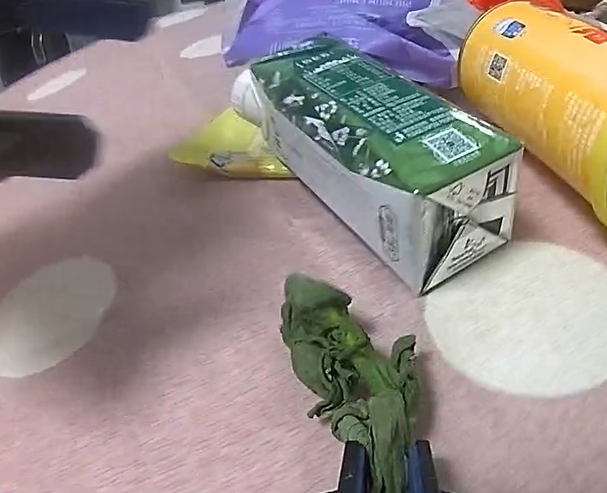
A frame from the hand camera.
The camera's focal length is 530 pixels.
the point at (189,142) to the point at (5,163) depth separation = 16.4 centimetres
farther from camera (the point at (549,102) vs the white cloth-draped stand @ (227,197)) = not visible
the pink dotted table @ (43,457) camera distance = 14.7 centimetres
